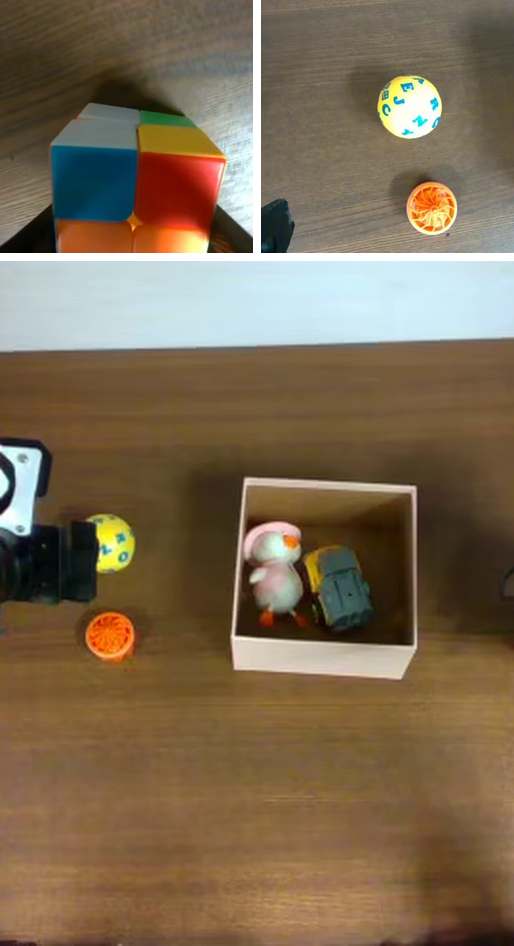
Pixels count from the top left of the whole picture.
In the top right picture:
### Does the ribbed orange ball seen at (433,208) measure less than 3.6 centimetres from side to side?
nope

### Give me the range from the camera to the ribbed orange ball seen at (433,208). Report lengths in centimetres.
25.0 centimetres

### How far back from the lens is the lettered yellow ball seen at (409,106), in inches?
9.1 inches

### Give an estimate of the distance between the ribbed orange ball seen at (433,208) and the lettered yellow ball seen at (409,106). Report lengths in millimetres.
105 millimetres

